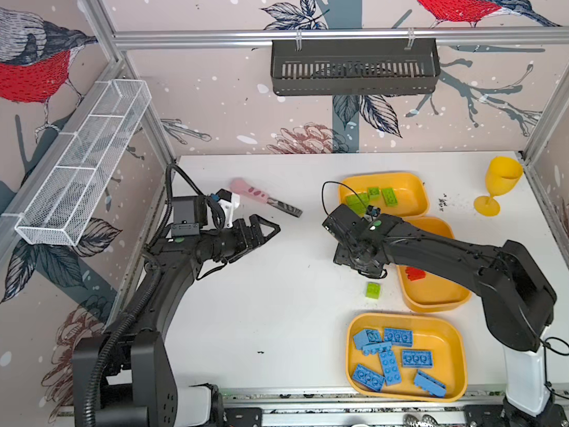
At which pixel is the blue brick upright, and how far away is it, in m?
(391, 373), 0.799 m
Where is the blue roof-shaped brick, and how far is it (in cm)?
(362, 337), 83.1 cm
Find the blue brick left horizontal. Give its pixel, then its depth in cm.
(364, 375), 79.0 cm
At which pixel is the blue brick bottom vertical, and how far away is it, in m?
(373, 348), 0.823 m
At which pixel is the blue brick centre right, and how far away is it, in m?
(412, 358), 0.813 m
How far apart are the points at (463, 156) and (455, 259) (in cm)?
78.5
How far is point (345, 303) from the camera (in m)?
0.923
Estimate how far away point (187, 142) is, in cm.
125.6
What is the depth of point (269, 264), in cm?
99.7
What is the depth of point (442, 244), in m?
0.585
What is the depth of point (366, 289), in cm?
92.8
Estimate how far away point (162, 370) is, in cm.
44.5
